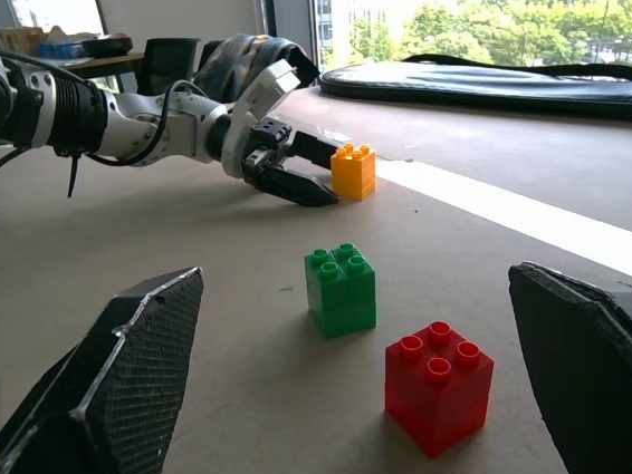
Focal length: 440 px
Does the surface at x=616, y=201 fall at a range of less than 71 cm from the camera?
yes
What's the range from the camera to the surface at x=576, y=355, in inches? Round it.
3
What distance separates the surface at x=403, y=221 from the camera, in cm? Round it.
35
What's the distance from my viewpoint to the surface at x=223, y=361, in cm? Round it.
23
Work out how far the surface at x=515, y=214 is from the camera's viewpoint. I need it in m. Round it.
0.34
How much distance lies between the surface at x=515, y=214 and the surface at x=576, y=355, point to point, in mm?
295
